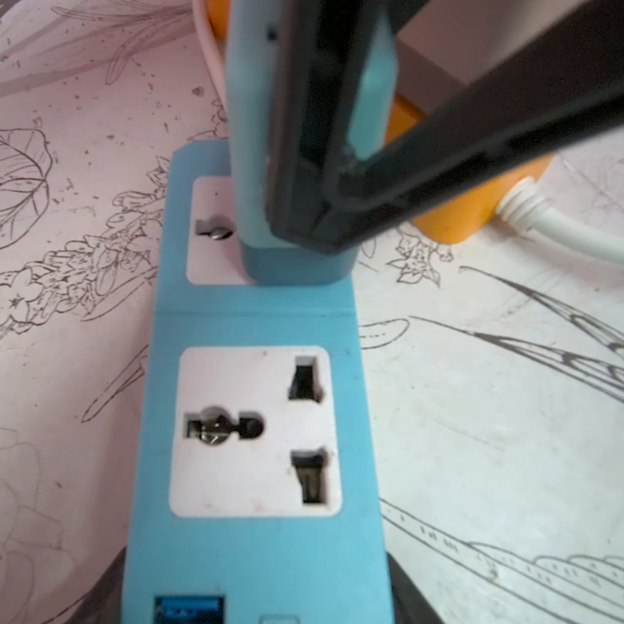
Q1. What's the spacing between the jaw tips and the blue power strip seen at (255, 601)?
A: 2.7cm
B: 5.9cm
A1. A

